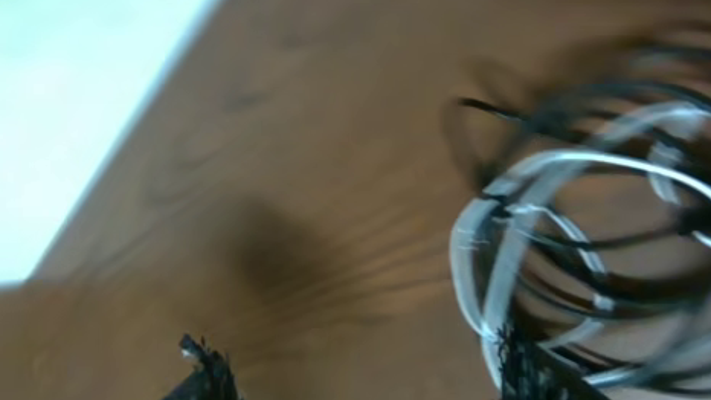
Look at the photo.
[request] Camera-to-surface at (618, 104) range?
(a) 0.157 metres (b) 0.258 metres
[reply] b
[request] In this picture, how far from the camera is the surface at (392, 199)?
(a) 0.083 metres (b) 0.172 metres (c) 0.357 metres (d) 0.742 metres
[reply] c
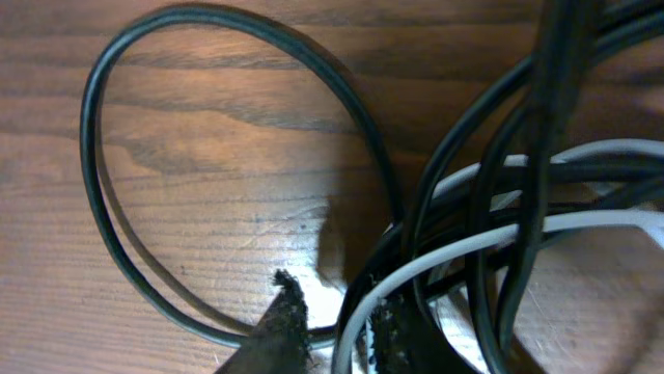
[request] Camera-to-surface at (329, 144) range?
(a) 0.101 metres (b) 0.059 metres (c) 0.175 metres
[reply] a
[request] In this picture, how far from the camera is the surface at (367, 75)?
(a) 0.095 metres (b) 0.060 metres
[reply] a
